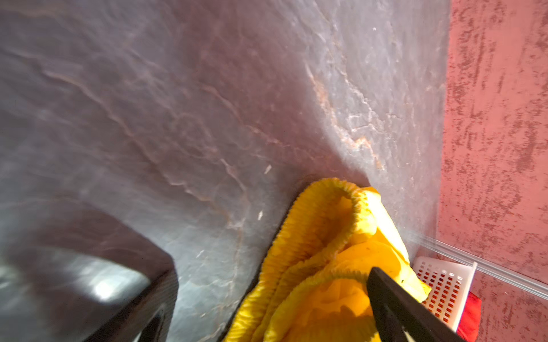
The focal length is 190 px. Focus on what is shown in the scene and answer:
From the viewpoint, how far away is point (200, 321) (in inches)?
4.48

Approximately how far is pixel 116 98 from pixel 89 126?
1.3cm

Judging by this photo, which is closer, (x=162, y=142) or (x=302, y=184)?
(x=162, y=142)

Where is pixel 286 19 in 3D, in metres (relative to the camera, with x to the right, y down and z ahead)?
(0.008, -0.078, 0.107)

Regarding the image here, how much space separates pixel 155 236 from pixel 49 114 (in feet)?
0.181

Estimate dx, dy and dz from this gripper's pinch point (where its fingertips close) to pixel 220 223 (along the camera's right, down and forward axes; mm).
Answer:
(-28, -23, 14)

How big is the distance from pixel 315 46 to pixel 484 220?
75.4 centimetres

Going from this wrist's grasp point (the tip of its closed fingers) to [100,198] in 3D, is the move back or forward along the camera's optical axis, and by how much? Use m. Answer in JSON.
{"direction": "back", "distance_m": 0.022}

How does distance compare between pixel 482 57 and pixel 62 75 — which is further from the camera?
pixel 482 57

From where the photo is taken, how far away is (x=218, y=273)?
0.115 meters

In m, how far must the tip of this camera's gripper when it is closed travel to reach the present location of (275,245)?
0.043

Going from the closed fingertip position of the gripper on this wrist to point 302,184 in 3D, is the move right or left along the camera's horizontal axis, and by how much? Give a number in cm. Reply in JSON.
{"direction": "right", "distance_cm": 2.4}

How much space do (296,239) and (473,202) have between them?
670mm

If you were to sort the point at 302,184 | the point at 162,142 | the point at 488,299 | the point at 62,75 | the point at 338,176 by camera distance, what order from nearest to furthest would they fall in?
the point at 62,75 → the point at 162,142 → the point at 302,184 → the point at 338,176 → the point at 488,299

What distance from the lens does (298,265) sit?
0.128 m

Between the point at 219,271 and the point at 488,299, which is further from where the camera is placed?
the point at 488,299

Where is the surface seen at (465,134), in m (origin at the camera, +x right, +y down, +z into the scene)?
(0.422, -0.072, 0.419)

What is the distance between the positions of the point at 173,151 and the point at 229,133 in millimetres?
28

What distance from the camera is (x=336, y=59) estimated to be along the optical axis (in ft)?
0.463

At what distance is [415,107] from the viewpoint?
0.892 ft

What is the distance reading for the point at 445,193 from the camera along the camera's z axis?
570 mm

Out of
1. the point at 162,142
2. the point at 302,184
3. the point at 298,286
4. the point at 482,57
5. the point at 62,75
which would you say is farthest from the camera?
the point at 482,57

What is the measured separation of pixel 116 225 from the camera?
3.03 inches

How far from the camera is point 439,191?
534mm

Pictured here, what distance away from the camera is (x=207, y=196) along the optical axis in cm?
9.9

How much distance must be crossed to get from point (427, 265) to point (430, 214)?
0.124 metres

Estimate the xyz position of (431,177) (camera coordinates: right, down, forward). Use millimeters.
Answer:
(363, 16, 436)
